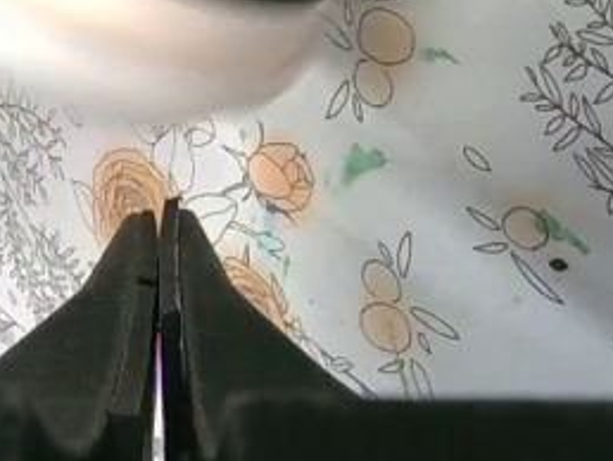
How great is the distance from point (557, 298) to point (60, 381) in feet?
0.365

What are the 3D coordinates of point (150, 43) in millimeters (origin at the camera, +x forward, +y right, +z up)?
(113, -19, 23)

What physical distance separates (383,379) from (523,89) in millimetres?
73

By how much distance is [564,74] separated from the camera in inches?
6.20

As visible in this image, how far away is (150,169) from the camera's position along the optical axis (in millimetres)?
237

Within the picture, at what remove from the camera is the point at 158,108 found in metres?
0.121

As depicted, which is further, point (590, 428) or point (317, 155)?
point (317, 155)

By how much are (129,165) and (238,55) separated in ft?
0.423

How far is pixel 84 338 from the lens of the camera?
0.302 ft

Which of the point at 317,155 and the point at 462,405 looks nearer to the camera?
the point at 462,405

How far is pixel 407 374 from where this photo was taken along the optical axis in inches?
7.92

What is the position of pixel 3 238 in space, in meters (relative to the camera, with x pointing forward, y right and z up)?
(0.301, -0.100, -0.003)

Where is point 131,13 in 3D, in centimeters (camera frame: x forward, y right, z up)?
(11.1, -2.1, 2.6)

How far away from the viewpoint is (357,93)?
0.186 meters

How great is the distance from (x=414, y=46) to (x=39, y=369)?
0.111 meters

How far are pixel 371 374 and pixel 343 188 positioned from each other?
0.041 metres

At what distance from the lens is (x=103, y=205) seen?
0.843ft

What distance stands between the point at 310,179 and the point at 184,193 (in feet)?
0.141

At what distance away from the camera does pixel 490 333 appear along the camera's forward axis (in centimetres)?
18.4

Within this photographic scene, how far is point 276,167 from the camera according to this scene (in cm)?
20.8
